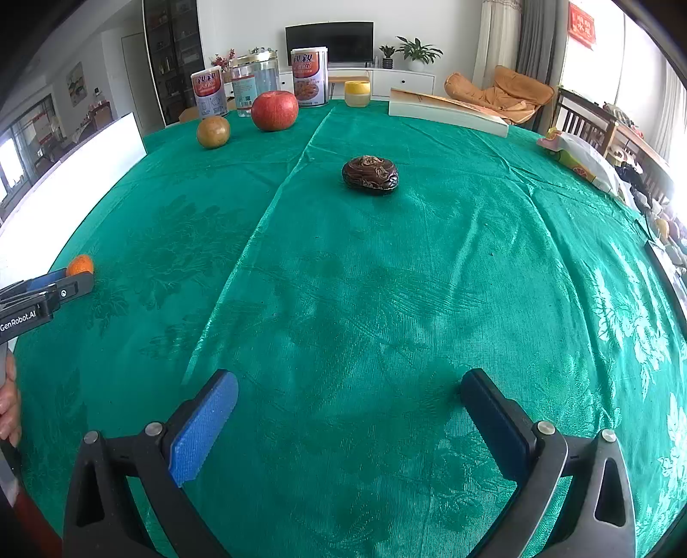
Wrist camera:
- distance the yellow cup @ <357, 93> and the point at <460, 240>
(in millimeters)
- 371 mm
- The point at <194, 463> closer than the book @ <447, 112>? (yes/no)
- Yes
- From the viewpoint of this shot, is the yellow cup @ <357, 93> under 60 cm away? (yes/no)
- Yes
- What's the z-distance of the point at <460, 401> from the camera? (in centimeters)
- 10.5 cm
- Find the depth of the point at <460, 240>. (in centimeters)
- 16.6 cm
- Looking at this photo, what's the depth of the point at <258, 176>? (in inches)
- 8.8 in
